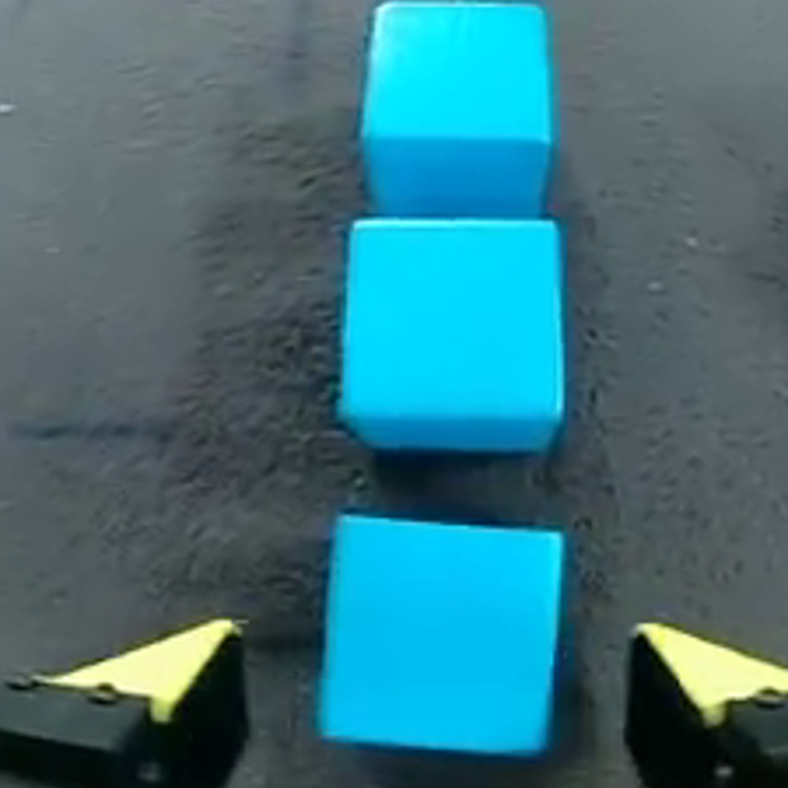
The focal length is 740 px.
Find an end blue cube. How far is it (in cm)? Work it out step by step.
Pixel: (443, 632)
Endpoints: (327, 628), (558, 646)
Span in pixels = sqrt((558 - 327)^2 + (646 - 628)^2) = 232 px
Physical span ≈ 3.0 cm
Depth = focal length * physical span / span in pixels = 740 * 3.0 / 232 = 9.6 cm
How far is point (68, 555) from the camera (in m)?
0.124
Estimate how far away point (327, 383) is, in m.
0.132
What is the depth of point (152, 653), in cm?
9.4
